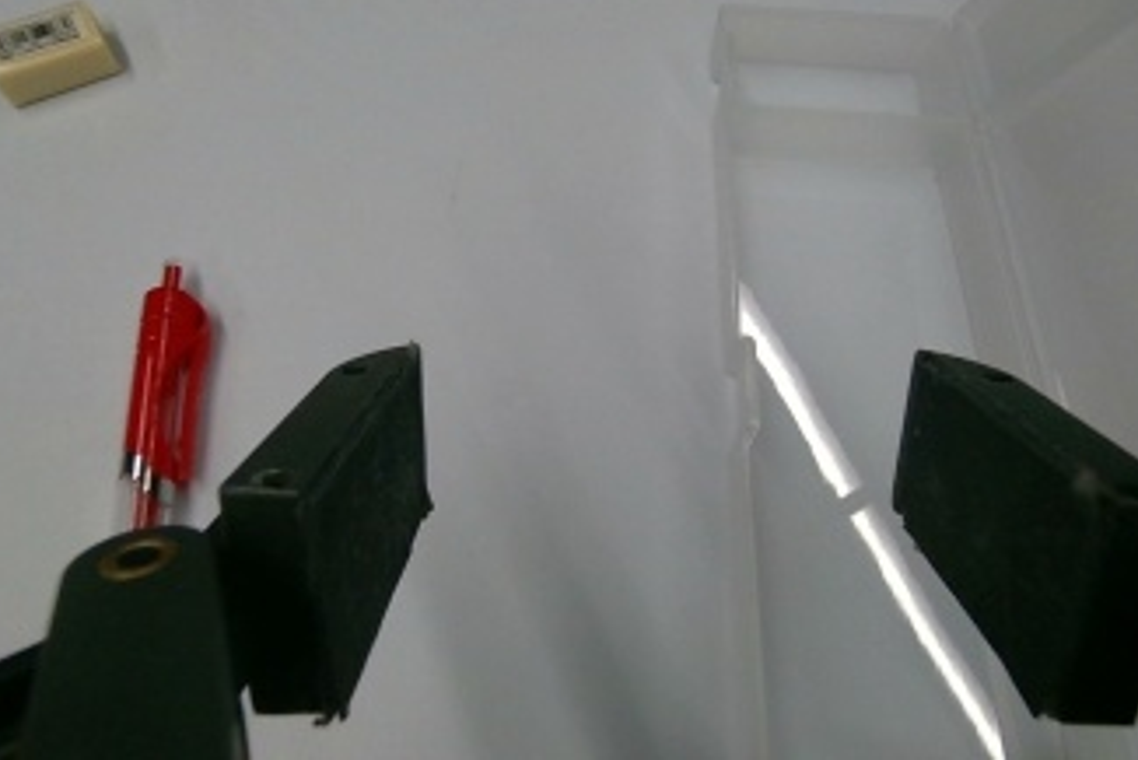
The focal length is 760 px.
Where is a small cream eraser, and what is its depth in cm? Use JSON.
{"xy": [43, 50], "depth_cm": 22.3}
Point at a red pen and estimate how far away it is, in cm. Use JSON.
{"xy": [173, 344], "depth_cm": 18.4}
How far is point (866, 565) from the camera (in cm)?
17.4
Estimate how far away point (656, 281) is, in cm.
20.8
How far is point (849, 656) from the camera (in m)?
0.17
